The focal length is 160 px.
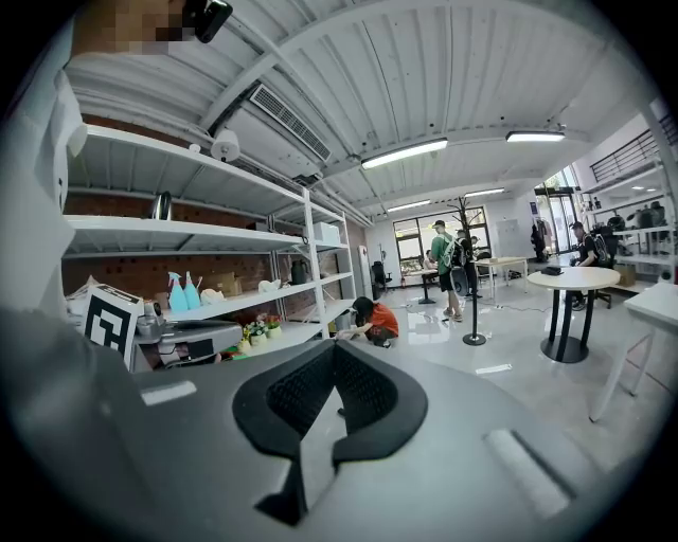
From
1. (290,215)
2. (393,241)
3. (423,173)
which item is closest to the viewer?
(290,215)

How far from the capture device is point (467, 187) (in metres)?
3.120

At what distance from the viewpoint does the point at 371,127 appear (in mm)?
1640

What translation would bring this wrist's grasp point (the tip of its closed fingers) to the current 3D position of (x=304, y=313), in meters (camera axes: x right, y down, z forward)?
(-0.396, 0.500, 1.805)

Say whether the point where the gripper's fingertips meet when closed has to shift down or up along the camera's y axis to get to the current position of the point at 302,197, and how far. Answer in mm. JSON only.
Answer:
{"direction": "up", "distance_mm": 738}

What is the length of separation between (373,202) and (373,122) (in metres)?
2.477

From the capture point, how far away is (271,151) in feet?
4.857

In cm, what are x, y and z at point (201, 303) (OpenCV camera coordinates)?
(-73.4, 18.6, 70.8)

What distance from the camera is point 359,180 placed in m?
3.056

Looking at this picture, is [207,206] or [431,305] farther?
[431,305]

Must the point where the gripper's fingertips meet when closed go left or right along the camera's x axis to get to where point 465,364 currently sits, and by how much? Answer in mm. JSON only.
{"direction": "right", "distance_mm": 1216}

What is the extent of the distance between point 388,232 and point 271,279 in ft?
14.407

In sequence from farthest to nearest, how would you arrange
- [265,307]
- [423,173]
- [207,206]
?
[423,173] > [265,307] > [207,206]

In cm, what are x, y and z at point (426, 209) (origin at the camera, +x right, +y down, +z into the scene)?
(291.9, -196.9, 468.4)

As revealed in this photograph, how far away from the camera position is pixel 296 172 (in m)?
1.948

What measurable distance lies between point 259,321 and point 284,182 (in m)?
1.911

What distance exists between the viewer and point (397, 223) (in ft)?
16.347

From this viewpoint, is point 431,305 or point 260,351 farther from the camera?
point 431,305

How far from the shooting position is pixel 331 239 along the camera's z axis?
6.464ft

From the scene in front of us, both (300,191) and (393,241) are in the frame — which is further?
(393,241)

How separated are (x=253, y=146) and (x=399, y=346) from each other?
283.8 centimetres

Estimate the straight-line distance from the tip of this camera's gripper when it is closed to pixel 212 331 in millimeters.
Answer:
137

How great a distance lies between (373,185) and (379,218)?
210.2 centimetres

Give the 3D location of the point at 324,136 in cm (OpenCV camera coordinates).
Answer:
(-16.5, -174.6, 174.5)

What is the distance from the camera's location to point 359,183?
10.492 ft

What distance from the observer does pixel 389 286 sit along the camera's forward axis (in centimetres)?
522.9

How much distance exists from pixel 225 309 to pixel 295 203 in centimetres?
120.0
